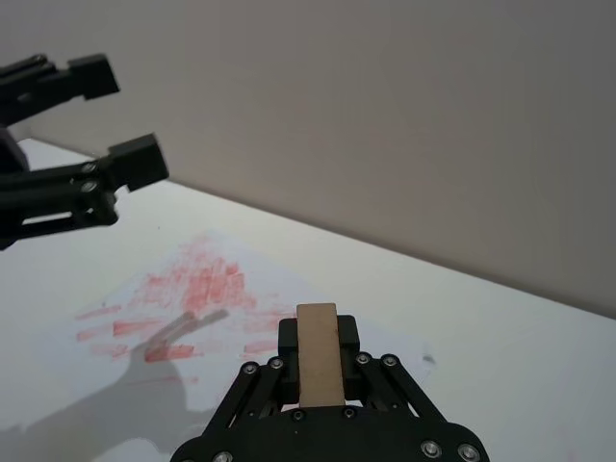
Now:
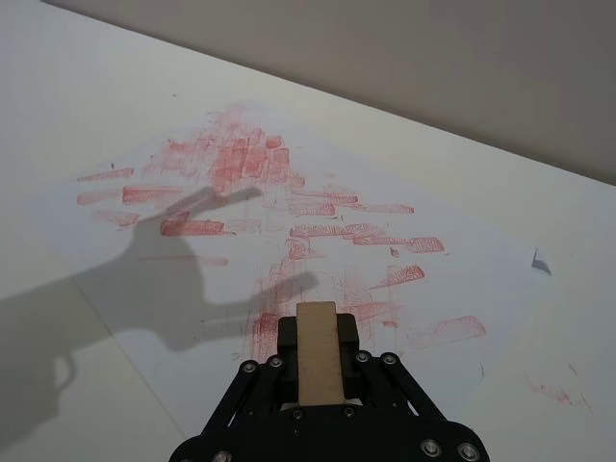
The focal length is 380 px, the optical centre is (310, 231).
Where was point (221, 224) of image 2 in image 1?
[192, 347]
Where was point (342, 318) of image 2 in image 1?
on the gripper
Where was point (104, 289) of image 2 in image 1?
[102, 413]
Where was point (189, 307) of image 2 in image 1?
[169, 421]
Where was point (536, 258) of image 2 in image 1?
[425, 352]
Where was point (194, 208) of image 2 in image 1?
[171, 335]
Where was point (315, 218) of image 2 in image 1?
[264, 334]
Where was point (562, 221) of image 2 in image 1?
[450, 317]
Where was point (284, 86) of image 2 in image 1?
[240, 214]
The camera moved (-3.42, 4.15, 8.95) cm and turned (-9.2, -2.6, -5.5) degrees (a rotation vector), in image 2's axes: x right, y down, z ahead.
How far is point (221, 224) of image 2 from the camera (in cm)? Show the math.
In image 1: (192, 347)
Lens distortion: small
With the camera's turn undone = (192, 347) rotated by (9.2, 2.6, 5.5) degrees = (207, 272)
Parallax in y = 272 - 224 = 48 px
Pixels from centre = 272 - 231 = 41 px
Depth = (focal length × move down - pixels from centre × move ahead) / parallax = (380 × 4.15 - 41 × 8.95) / 48 = (1577 - 366.95) / 48 = 1210.05 / 48 = 25.2 cm
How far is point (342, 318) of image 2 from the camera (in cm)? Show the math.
In image 1: it moves with the camera, so can't triangulate
Estimated depth ≈ 16.1 cm
